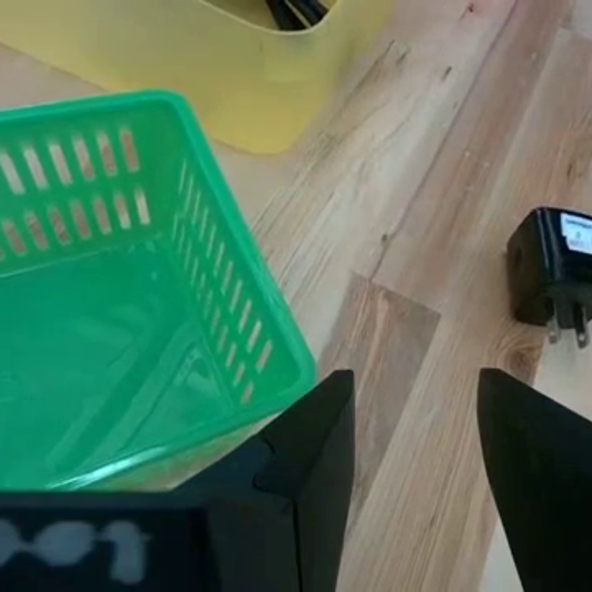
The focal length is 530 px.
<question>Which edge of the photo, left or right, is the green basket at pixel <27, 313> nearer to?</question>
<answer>Left</answer>
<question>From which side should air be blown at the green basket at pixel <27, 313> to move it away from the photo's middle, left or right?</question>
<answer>Right</answer>
